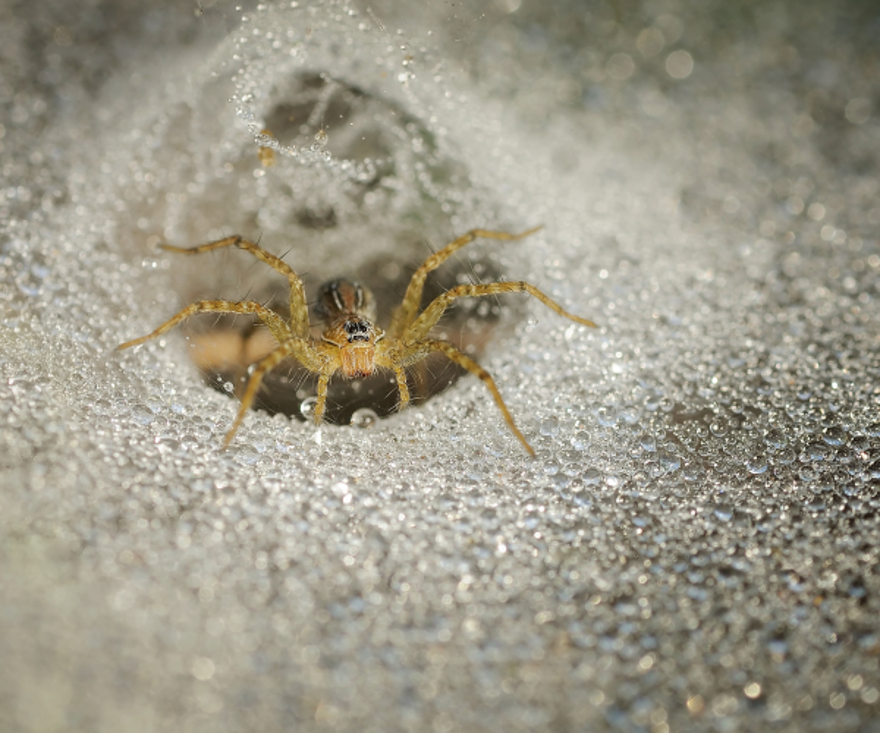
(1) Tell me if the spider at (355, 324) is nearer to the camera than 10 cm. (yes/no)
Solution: yes
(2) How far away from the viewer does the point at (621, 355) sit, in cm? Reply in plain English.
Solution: Roughly 6.5 cm.
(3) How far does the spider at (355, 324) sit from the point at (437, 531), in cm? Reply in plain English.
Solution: Somewhere around 1.8 cm.
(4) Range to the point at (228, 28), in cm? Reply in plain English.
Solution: It's roughly 6.6 cm from the lens.
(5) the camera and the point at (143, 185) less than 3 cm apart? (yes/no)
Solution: no
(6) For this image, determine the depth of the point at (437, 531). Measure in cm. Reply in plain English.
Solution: Its depth is about 5.5 cm.
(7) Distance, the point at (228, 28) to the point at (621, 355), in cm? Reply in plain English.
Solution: Close to 3.5 cm.
